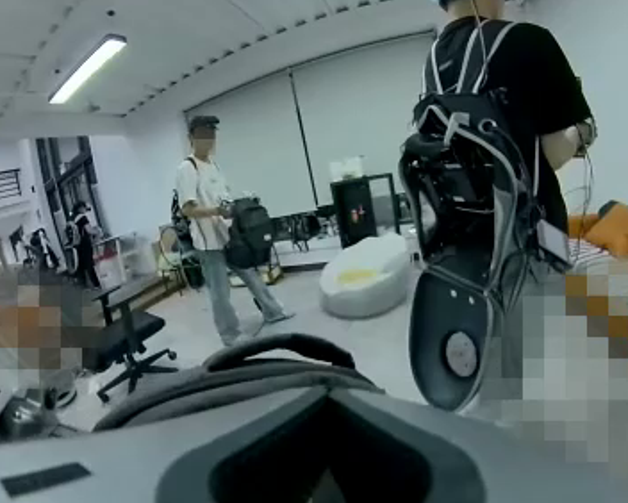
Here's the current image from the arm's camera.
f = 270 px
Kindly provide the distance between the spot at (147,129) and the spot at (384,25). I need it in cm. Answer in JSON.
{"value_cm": 348.2}
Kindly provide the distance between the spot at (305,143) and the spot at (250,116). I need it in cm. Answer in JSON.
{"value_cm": 83.1}
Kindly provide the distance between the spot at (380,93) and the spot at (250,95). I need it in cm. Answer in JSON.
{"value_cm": 160.7}
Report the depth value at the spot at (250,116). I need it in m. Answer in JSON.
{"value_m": 3.234}
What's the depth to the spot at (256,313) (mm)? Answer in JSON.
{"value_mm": 2468}
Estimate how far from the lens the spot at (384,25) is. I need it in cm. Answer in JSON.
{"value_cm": 234.3}
